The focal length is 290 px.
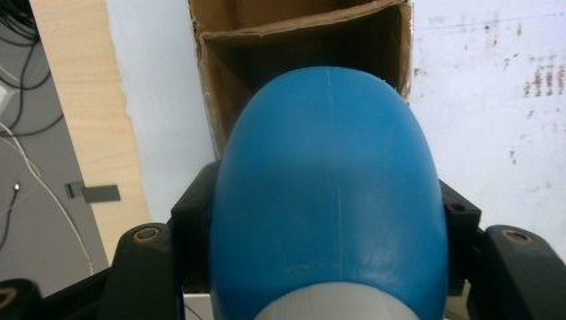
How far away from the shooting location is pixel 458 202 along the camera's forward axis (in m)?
0.080

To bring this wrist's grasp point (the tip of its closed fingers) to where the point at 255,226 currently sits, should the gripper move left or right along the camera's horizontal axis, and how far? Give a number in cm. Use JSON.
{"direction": "left", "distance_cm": 1.7}

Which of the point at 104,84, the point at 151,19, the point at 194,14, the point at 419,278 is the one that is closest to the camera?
the point at 419,278

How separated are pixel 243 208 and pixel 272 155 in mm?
15

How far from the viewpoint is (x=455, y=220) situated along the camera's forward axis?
0.075 metres

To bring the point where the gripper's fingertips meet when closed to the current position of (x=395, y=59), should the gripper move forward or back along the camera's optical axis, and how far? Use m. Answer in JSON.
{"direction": "forward", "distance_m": 0.027}

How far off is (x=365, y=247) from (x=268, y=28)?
11.3 centimetres

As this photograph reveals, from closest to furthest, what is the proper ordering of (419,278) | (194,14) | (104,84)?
(419,278) < (194,14) < (104,84)

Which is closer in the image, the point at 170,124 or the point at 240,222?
the point at 240,222

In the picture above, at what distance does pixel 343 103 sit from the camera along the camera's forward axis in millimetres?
78

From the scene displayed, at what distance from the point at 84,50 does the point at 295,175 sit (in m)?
0.350

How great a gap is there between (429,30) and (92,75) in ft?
1.189

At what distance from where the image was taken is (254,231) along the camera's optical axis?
0.066 m

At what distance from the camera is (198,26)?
13.8 centimetres

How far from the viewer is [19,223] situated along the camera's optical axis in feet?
3.724

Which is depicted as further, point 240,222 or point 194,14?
point 194,14

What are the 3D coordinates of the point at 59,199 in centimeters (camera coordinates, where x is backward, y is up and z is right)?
(-110.2, -15.2, -85.5)

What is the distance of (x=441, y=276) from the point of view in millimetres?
68

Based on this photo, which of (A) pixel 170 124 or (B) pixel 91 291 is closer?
(B) pixel 91 291

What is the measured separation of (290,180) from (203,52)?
10.0 cm

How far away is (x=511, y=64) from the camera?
295mm

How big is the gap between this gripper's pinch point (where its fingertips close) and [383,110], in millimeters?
43

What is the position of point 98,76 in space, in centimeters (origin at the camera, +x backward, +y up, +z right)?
(-32.1, 9.3, -20.5)

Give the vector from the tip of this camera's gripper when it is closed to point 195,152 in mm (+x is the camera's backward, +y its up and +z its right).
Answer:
(-219, 15, -109)

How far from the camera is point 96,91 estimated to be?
326 millimetres

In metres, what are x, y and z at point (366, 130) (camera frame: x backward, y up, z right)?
(-0.074, 0.008, 0.022)

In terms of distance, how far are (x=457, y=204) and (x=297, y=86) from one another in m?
0.056
